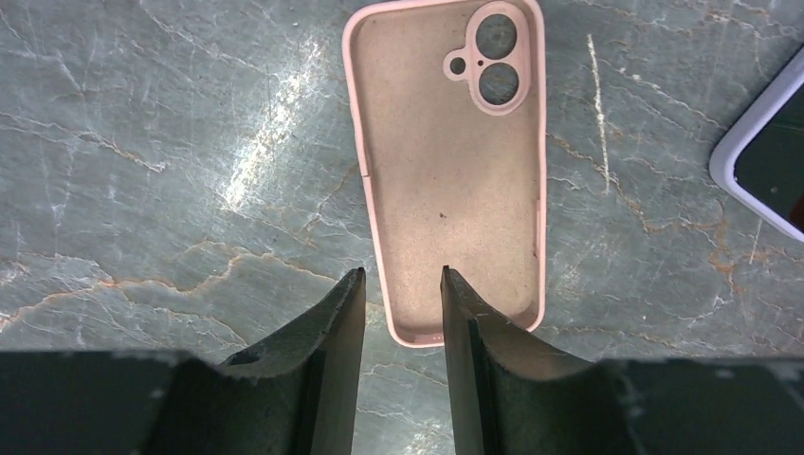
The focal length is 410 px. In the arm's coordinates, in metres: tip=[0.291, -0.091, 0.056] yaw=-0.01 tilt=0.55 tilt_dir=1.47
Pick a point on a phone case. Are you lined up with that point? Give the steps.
Phone case: pixel (450, 147)
Where the gripper would land: (398, 237)
Gap right in the picture ≈ 0.023 m
Gap up in the picture ≈ 0.042 m
Picture right, in the arm's axes = (cos(yaw), sin(yaw)) = (cos(-0.01), sin(-0.01)) = (1.000, -0.010)
Picture up, in the arm's axes = (-sin(yaw), cos(yaw)) = (0.010, 1.000)
Move = gap right * picture right + gap up * picture up = 0.023 * (1.000, -0.010) + 0.042 * (0.010, 1.000) = (0.023, 0.042) m
Target = tip + move = (0.291, -0.091) + (0.023, 0.042) = (0.314, -0.049) m
Distance to move = sqrt(0.023^2 + 0.042^2) = 0.048 m
Lined up (within 0.02 m)? 0.048 >= 0.02, so no
